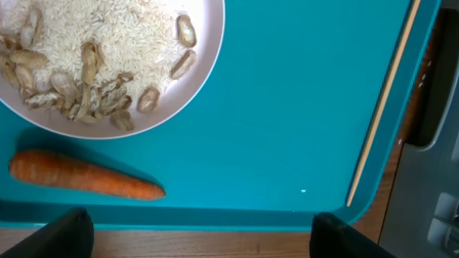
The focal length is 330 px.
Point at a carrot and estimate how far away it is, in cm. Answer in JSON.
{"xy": [43, 168], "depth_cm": 24.8}
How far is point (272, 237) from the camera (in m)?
0.367
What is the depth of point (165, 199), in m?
0.315
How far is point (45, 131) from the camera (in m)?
0.266
